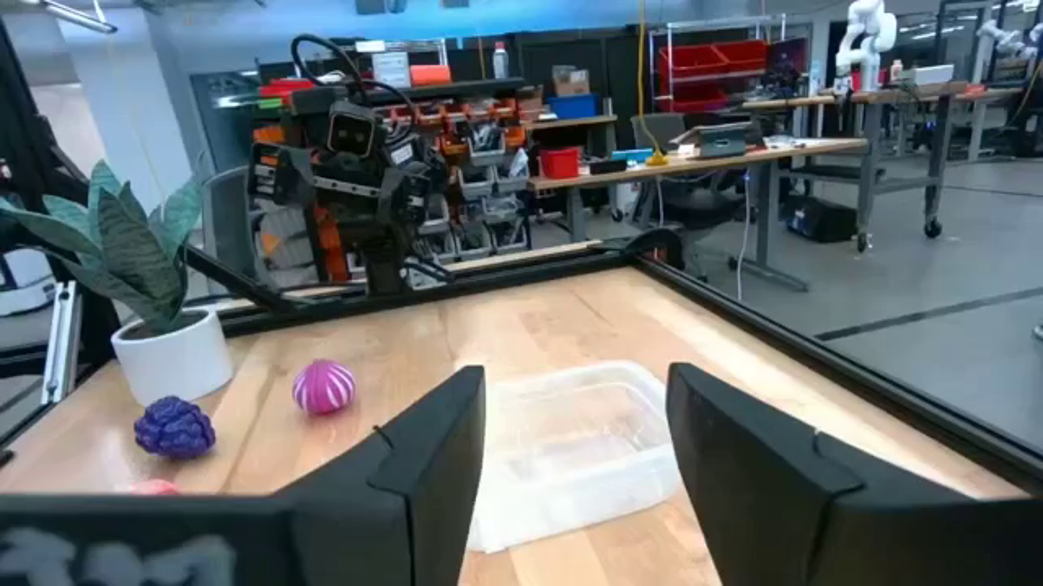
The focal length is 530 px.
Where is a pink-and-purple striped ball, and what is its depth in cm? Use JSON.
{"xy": [323, 383], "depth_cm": 47.5}
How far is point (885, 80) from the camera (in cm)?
322.2
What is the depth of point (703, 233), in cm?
344.5
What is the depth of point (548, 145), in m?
3.19
